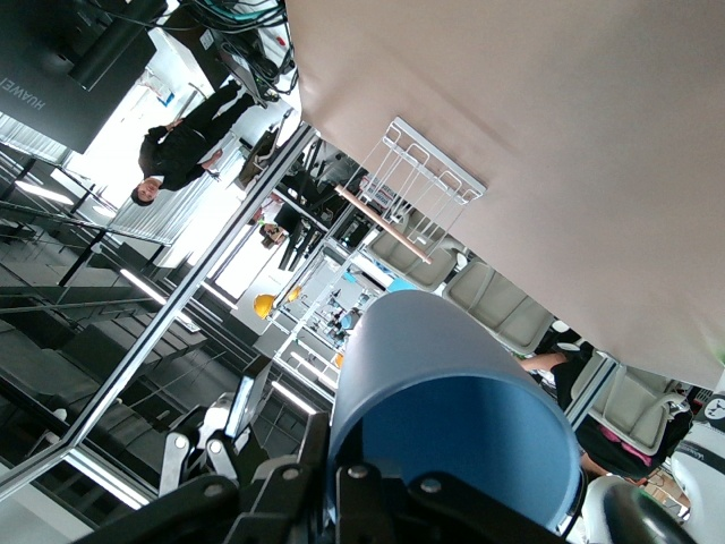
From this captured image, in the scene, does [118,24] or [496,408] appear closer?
[496,408]

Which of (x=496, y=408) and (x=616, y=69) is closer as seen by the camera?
(x=496, y=408)

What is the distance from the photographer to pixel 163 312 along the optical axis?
1.256 meters

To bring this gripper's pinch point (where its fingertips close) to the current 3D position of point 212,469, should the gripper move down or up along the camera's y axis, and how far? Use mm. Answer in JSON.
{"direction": "down", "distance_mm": 160}

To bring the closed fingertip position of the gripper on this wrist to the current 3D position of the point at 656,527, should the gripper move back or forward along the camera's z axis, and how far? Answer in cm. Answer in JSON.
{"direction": "forward", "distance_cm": 11.6}

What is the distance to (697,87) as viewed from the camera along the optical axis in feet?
1.265

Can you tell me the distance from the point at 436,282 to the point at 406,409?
1.927 m

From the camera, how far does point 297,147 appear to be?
128.3cm

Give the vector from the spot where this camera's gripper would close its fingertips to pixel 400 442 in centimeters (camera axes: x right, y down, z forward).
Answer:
(2.7, 1.8, 3.7)

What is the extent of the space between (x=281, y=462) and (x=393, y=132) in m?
0.863

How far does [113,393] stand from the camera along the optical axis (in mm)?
1244

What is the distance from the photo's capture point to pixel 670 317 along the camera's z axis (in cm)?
83.8

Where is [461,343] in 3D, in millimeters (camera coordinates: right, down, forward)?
(31, 23, 143)

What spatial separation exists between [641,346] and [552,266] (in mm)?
334

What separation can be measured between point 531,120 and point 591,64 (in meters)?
0.149

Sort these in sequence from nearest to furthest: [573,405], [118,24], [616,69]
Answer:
1. [616,69]
2. [118,24]
3. [573,405]

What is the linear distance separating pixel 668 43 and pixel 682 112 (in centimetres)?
8.0

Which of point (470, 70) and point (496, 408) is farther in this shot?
point (470, 70)

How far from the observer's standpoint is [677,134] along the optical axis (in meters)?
0.442

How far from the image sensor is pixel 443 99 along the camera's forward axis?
69.3cm

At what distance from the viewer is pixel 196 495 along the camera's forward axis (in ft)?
0.346

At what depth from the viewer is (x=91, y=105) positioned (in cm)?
95.4

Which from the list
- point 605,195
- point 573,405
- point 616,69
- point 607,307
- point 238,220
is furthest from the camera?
point 573,405

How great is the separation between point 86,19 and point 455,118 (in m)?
0.721

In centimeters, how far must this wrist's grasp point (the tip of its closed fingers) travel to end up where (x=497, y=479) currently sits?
6.5

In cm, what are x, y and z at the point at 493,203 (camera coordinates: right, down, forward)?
(27.3, -15.0, 93.4)

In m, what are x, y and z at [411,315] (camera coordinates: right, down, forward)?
(0.019, 0.017, 0.180)
